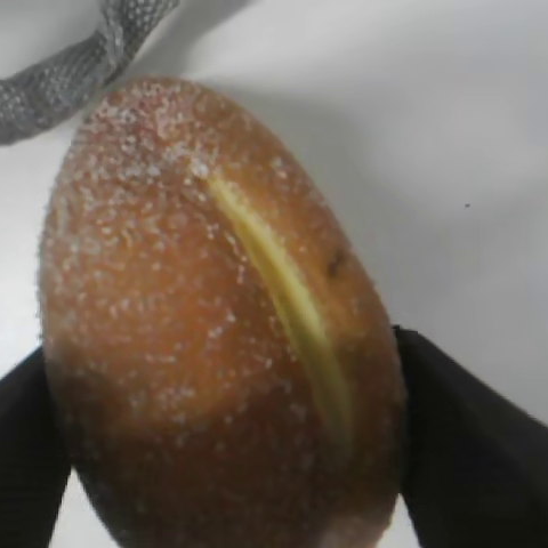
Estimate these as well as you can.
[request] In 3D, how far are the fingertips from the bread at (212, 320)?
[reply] Distance is 40 mm.
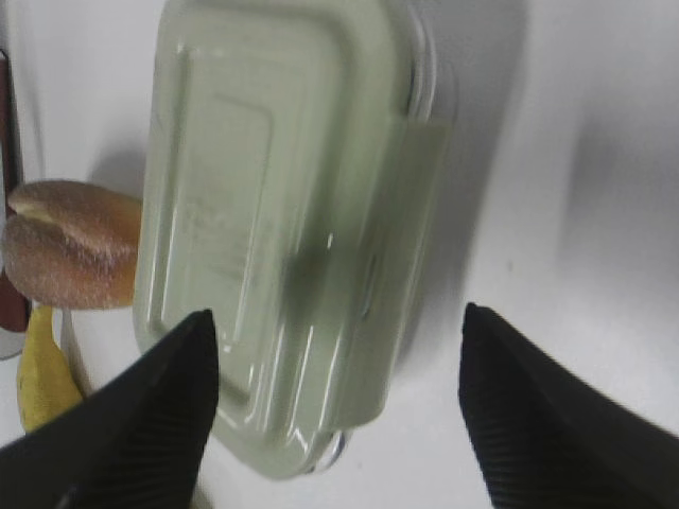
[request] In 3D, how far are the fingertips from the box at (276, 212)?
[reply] Distance is 49 mm.
